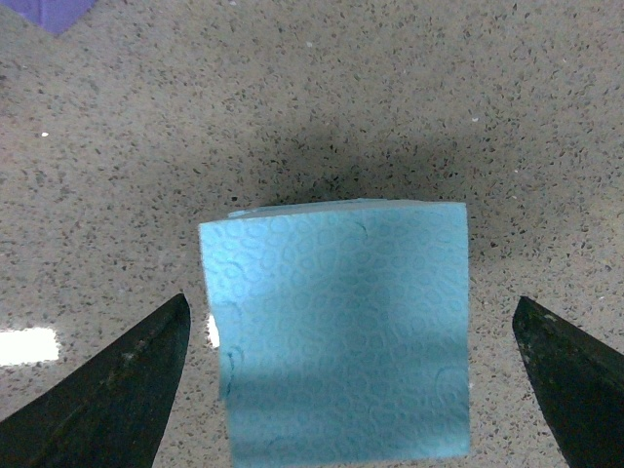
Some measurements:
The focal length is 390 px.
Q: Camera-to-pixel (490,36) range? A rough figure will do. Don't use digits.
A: Eight inches
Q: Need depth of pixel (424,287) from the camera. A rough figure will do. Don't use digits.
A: Three inches
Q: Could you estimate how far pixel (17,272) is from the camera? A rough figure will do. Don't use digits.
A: Eight inches
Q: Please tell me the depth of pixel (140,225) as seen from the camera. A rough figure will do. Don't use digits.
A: Eight inches
